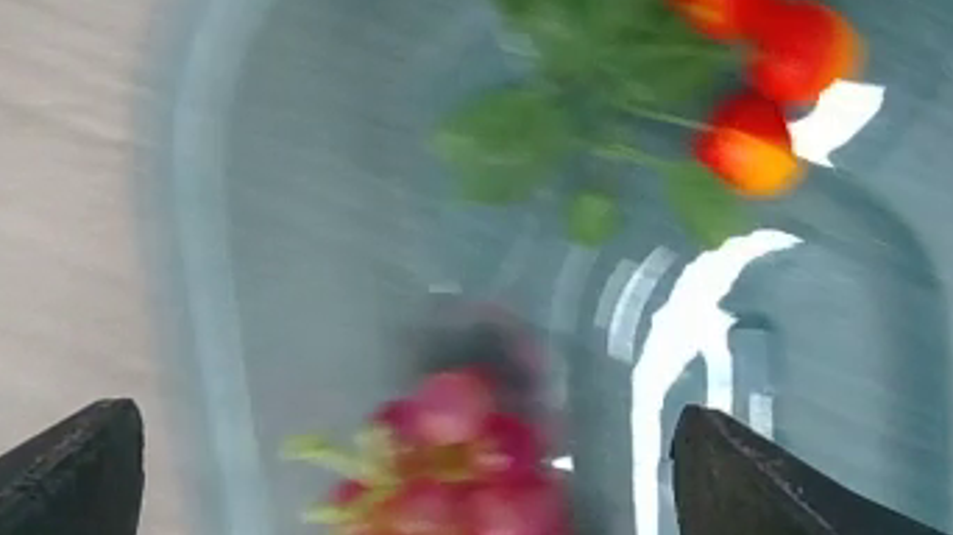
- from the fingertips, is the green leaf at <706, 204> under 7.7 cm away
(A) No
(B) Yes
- (A)
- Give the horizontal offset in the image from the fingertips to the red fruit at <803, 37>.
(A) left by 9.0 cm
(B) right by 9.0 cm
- (B)
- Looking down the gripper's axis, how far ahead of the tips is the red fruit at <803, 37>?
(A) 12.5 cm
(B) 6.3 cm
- (A)
